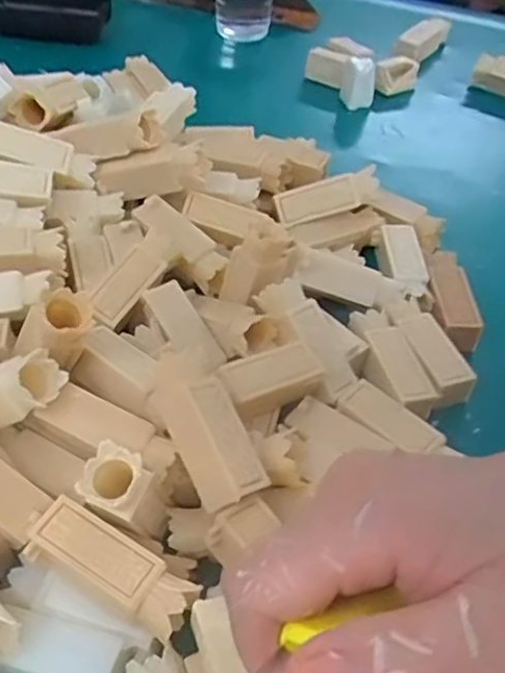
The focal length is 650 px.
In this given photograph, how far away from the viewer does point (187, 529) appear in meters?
0.253

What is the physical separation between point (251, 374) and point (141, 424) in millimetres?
52

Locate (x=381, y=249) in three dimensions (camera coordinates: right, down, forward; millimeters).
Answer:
(76, -51, 395)

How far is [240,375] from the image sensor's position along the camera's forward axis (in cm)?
27.8

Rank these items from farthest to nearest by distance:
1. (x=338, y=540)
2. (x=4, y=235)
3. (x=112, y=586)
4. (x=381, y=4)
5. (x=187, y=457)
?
(x=381, y=4) > (x=4, y=235) > (x=187, y=457) > (x=112, y=586) > (x=338, y=540)

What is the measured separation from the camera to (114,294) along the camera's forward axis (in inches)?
12.15

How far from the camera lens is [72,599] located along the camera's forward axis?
0.762 ft

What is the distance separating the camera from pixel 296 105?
1.754ft

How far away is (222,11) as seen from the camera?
0.588 m

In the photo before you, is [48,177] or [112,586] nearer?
[112,586]

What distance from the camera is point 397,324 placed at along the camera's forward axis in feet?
1.109

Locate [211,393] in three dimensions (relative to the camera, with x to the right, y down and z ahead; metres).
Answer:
(-0.016, 0.022, 0.253)

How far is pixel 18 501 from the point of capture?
23.4cm

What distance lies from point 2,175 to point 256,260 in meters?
0.138

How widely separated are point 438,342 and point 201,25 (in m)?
0.423

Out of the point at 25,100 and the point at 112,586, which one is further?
the point at 25,100

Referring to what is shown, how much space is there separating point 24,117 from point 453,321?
0.262m

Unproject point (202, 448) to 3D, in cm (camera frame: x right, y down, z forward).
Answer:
(-1.9, 4.2, 24.0)

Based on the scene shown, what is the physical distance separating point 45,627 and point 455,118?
0.460 meters

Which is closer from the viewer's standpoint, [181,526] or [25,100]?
[181,526]

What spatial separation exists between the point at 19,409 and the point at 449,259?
0.244m

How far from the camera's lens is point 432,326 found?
33.6cm

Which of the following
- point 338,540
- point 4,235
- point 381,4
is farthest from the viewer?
point 381,4
